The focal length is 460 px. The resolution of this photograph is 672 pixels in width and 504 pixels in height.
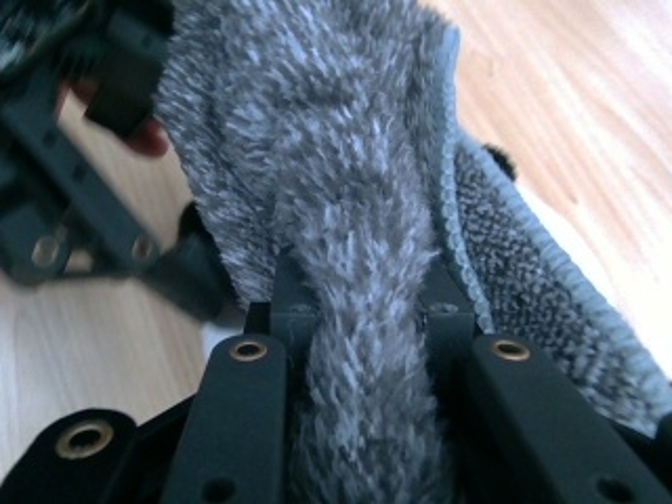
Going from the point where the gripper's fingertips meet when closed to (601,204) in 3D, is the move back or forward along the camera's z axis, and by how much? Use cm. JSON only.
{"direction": "forward", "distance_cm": 14.8}

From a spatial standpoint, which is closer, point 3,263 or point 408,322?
point 408,322

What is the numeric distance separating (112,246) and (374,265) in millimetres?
66

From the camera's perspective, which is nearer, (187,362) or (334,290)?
(334,290)

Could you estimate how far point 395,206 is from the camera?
8.7cm

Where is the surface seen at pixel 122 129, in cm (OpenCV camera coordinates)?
(-7.9, -4.5, 16.4)

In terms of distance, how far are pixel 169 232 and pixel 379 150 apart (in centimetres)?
15.6

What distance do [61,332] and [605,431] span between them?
20.7cm

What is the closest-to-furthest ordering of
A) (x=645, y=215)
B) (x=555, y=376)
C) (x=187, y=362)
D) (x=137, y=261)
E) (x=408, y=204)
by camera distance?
(x=555, y=376), (x=408, y=204), (x=137, y=261), (x=187, y=362), (x=645, y=215)

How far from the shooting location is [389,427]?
7.0 cm

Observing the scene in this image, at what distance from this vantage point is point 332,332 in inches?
3.03

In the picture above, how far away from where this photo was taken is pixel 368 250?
83mm

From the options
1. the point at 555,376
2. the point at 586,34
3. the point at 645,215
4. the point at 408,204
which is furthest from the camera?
the point at 586,34

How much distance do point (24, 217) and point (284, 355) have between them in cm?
7.3

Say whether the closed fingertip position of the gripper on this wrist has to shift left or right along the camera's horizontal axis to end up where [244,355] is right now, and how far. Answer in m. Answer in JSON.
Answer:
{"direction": "left", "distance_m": 0.018}

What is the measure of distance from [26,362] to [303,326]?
17.0 centimetres

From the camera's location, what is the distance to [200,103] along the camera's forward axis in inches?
4.00

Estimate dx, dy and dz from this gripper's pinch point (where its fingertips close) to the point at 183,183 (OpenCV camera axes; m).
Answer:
(-0.081, -0.043, 0.115)

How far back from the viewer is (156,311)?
0.668 feet

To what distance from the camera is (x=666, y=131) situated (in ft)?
0.945

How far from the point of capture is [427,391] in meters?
0.075

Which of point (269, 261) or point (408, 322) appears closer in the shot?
point (408, 322)

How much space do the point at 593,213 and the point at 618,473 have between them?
24.1 cm

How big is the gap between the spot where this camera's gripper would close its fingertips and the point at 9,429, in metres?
0.165

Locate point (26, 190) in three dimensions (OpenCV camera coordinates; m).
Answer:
(-0.072, -0.014, 0.102)

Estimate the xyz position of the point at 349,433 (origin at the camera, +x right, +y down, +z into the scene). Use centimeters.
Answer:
(0.2, 2.8, 7.0)

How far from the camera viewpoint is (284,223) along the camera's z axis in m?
0.091
